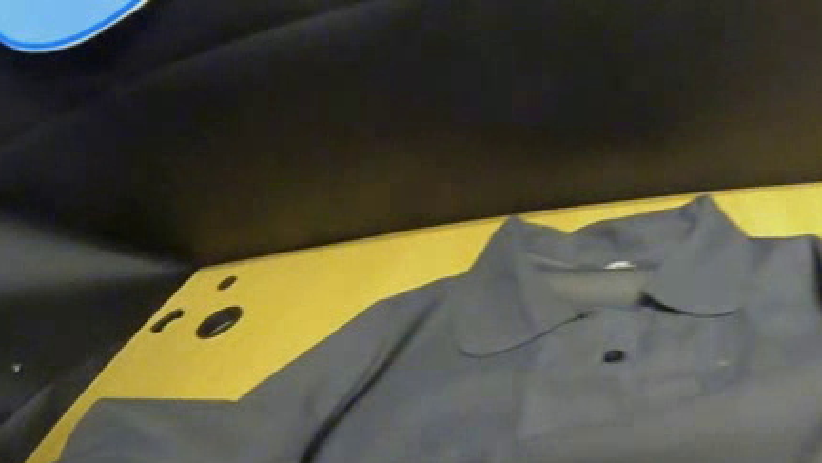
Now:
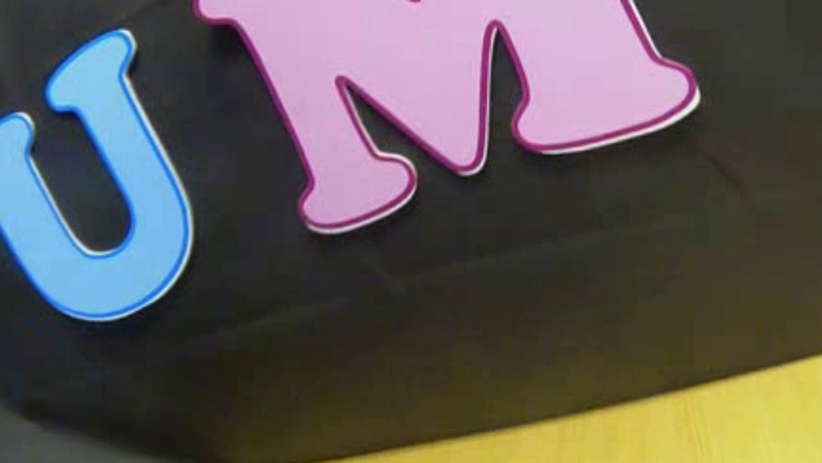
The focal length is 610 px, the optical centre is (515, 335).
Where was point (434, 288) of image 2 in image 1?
out of view
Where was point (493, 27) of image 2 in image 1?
out of view
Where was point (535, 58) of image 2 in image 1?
out of view
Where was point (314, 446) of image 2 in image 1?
[308, 224]
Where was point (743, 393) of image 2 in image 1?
out of view
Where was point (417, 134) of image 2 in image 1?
out of view
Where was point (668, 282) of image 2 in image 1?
[816, 43]
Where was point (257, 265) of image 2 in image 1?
out of view
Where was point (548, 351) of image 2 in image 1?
[650, 106]
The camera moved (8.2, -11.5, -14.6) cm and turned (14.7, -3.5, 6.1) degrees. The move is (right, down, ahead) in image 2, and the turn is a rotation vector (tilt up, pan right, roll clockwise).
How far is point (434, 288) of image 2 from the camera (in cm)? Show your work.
Match in image 1: out of view, so can't triangulate
Depth ≈ 56.9 cm
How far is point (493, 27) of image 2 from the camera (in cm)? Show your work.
Match in image 1: out of view, so can't triangulate
Depth ≈ 40.9 cm
